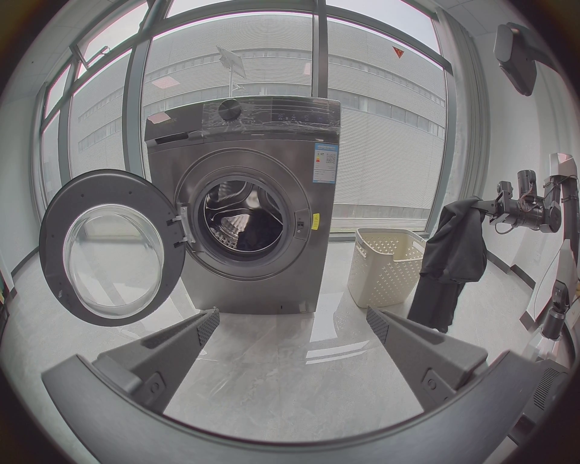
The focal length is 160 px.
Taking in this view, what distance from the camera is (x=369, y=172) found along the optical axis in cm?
120.5

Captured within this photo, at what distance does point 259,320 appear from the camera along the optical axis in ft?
2.180

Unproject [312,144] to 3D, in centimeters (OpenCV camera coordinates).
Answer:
(6.0, -23.4, 38.8)

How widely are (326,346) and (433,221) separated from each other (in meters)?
1.864

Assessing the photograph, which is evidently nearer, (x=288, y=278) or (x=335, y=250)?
(x=288, y=278)

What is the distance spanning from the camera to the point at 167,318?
1.947ft

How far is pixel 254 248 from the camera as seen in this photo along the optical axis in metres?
0.641

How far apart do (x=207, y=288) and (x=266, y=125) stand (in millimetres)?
635

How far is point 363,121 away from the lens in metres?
1.016

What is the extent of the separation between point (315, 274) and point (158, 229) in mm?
551

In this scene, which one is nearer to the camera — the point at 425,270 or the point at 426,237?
the point at 425,270

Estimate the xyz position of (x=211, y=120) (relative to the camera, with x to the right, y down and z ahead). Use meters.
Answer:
(-0.207, -0.296, 0.334)

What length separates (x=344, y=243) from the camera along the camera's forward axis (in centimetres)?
134.4

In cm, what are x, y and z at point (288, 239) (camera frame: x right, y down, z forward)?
(-0.5, 2.5, 51.8)

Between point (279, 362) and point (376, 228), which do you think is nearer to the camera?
point (279, 362)

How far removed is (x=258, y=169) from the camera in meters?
0.419

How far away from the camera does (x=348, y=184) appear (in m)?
1.239

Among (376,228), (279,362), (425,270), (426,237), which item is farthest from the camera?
(426,237)

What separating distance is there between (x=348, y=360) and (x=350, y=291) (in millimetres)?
388

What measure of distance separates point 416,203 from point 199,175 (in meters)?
1.887

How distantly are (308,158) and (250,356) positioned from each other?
0.730 metres

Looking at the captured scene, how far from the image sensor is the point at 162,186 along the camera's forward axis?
40.7cm

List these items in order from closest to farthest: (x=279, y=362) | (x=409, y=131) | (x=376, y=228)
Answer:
(x=279, y=362) < (x=376, y=228) < (x=409, y=131)
